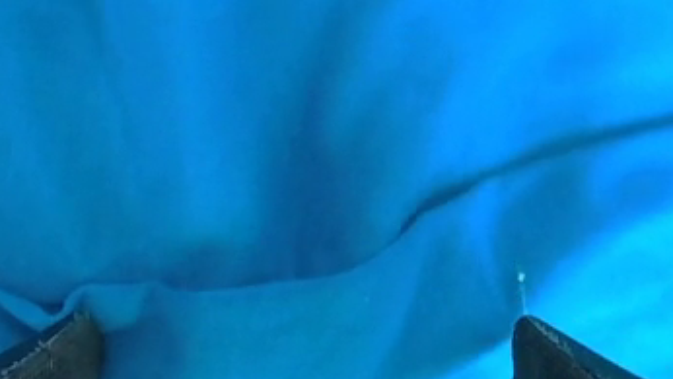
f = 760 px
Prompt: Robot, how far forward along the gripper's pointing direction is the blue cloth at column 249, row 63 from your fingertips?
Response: 2.7 centimetres.

